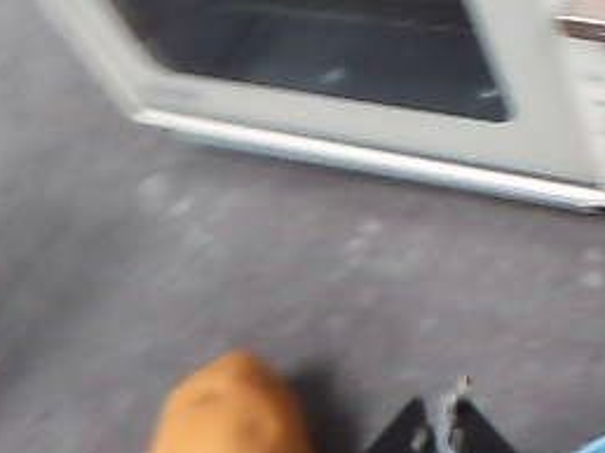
- What's nearer the camera in this picture, pixel x=467, y=90 or pixel x=378, y=146? Use a full sentence.
- Between pixel x=467, y=90 and pixel x=378, y=146, the one closer to the camera is pixel x=467, y=90.
- For this image, determine the depth of pixel x=17, y=433. Use a full sentence.
- Pixel x=17, y=433 lies at roughly 55.2 centimetres from the camera.
- what is distance of pixel x=254, y=88 to the camera
Use a full sentence.
- The z-distance from the camera to pixel x=254, y=88 is 53.9 centimetres.
- Tell me how far into the scene pixel x=230, y=212 sits, measured from the camera. Use a full sentence.
- The photo places pixel x=230, y=212 at a depth of 59.2 centimetres.
- how far away is pixel x=359, y=435 from the camera in this shot
Use a full sentence.
- The distance between the lens and pixel x=359, y=435 is 47.0 centimetres.
